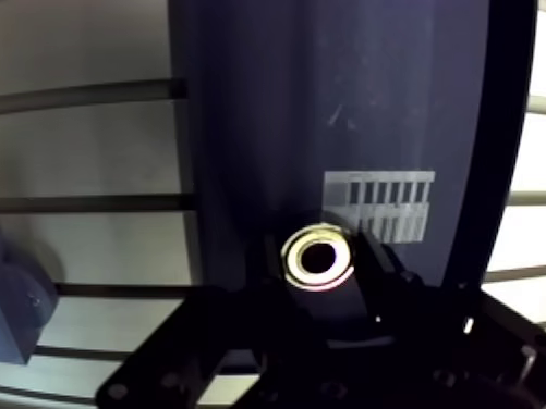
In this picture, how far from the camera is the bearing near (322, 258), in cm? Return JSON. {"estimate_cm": 18.1}
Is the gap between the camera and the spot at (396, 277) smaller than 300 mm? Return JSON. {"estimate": true}
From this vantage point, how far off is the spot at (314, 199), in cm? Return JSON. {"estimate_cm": 17.5}
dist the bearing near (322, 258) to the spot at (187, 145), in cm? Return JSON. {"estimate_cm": 7.5}
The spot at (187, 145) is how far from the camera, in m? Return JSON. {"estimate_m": 0.166}
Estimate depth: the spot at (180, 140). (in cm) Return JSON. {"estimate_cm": 16.5}
